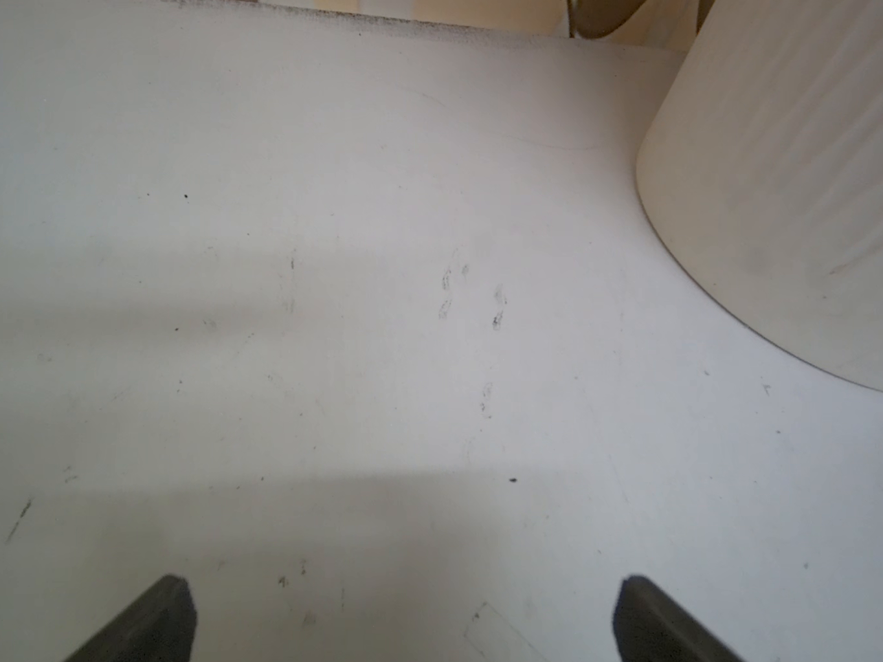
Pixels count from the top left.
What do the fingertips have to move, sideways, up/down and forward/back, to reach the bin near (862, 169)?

6.6 inches right, then 2.9 inches up, then 4.2 inches forward

